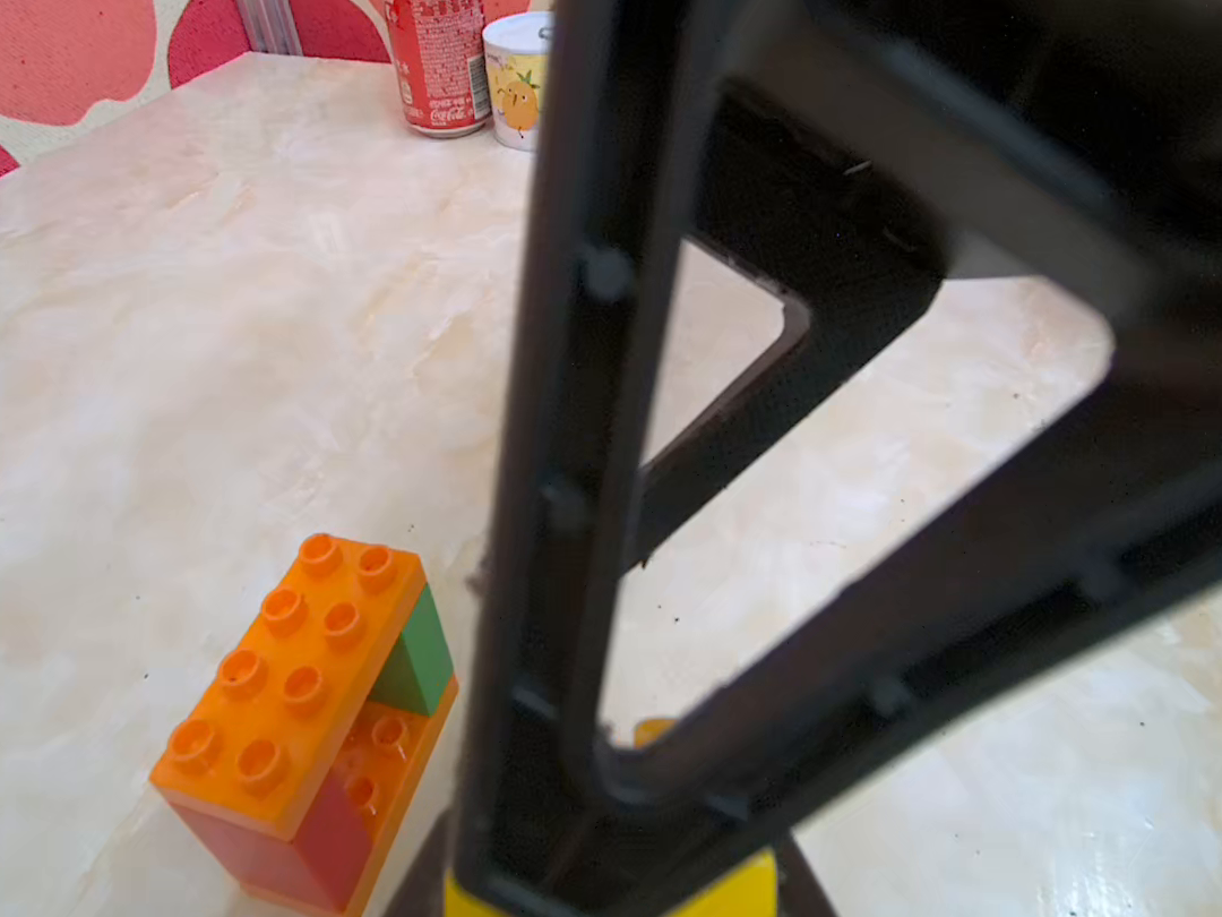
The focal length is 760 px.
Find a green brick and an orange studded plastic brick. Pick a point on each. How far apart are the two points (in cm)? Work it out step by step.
Green brick: at (420, 666), depth ≈ 20.0 cm
Orange studded plastic brick: at (247, 760), depth ≈ 15.9 cm
Gap in the image plane ≈ 2.7 cm
Depth gap = 20.0 − 15.9 = 4.1 cm
Straight-line distance = √(gap in the image plane² + depth gap²) = √(2.7² + 4.1²) = 4.9 cm
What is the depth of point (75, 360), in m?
0.366
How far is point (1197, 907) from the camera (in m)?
0.182
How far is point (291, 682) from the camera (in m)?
0.170
